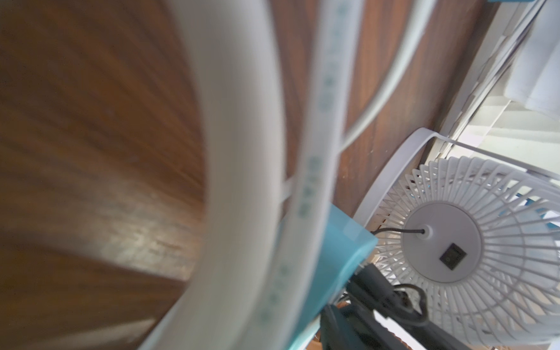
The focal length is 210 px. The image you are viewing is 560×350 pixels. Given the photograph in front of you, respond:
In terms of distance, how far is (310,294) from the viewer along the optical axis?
0.342ft

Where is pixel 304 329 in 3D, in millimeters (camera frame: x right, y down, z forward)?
(11, 69, 103)

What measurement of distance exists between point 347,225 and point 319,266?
0.094ft

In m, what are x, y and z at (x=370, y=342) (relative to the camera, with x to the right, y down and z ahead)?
(0.034, 0.059, 0.081)

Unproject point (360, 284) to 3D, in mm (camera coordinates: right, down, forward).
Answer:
(45, 58, 122)

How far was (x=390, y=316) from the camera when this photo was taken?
0.390 ft

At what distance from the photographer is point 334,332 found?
3.70 inches

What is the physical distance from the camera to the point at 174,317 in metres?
0.078

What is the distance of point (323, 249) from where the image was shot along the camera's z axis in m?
0.109

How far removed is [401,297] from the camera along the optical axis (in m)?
0.120

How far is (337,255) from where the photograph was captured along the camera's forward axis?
0.108 m

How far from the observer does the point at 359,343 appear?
9.0 centimetres

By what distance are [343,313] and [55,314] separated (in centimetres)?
10.5

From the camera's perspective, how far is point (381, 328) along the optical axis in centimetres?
7.6
